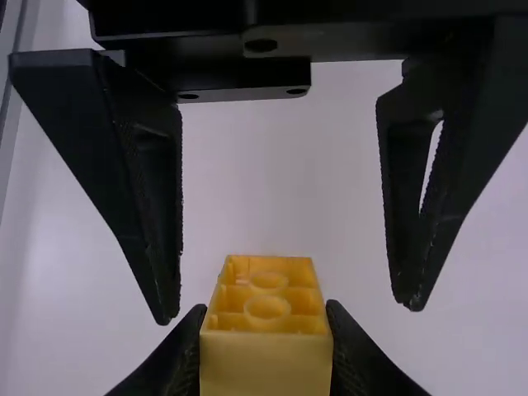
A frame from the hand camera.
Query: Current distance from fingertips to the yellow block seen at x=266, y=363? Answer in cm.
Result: 2.0 centimetres
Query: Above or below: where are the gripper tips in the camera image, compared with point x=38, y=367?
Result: above
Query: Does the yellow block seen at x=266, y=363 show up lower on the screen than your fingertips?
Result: yes
